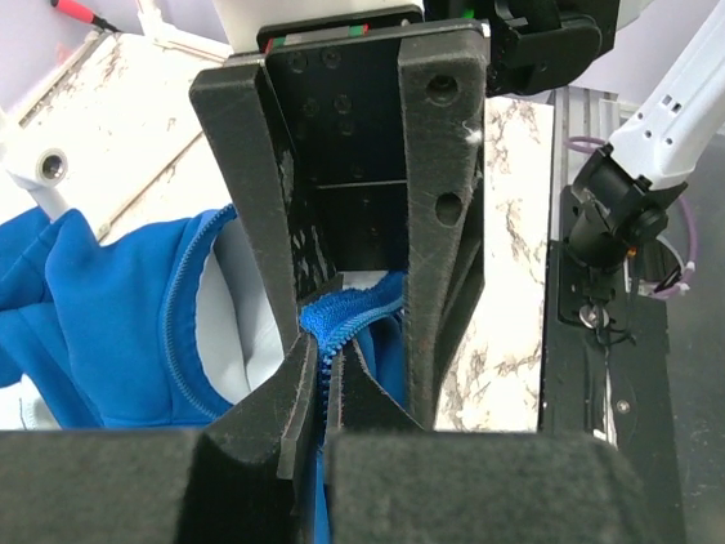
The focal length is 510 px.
[request] I'd like the distance from the camera to pixel 581,429. In mm, please. Tell me briefly.
[reply] About 478 millimetres from the camera.
[request] what depth is pixel 634,453 at
In mm, please. Tell me briefly.
[reply] 464 millimetres or so.
[request] Looking at this photo, would you say pixel 174,129 is nearer to the camera than pixel 423,413? Reply YES or NO.
[reply] NO
[request] Depth-wise, which is further back, pixel 5,417 or pixel 365,286? Answer in a sentence.
[reply] Pixel 5,417 is the farther one.
[request] Find the distance between pixel 365,286 and pixel 581,429. In mm, please. Tell me briefly.
[reply] Close to 379 millimetres.
